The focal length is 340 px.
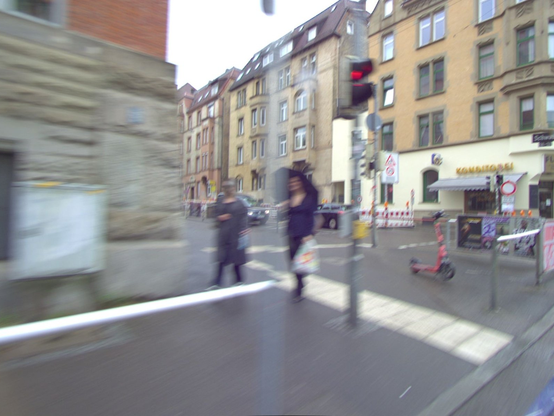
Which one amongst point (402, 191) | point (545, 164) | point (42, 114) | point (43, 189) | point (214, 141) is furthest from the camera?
point (214, 141)

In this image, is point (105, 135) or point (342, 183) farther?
point (342, 183)

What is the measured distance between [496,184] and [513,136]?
3.29 meters

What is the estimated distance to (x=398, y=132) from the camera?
2469 cm

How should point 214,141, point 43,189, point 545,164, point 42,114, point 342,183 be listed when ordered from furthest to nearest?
point 214,141 > point 342,183 > point 545,164 > point 42,114 > point 43,189

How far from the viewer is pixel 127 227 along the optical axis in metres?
4.50

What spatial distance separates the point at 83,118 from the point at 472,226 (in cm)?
874

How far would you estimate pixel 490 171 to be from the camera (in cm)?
1974

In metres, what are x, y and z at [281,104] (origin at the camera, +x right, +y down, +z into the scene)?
(0.03, -0.62, 2.13)

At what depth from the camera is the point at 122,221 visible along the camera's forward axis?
4.48m

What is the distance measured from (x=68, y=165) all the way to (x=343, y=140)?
2653 centimetres

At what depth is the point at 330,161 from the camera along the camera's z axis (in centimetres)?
3006

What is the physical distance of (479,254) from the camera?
8.92 meters

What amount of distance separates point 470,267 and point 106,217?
23.8ft

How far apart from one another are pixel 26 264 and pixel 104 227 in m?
0.89

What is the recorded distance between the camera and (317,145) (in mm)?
31434

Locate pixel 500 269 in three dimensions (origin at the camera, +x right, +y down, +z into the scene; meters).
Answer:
(4.81, 1.27, 7.21)

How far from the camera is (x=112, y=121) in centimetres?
446

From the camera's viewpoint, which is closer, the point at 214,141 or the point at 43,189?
the point at 43,189

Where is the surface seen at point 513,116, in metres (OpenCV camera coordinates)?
(13.25, -4.94, 18.69)

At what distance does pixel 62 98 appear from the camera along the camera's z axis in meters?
4.21

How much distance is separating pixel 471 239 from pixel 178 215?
7465 millimetres

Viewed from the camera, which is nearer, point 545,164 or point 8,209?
point 8,209
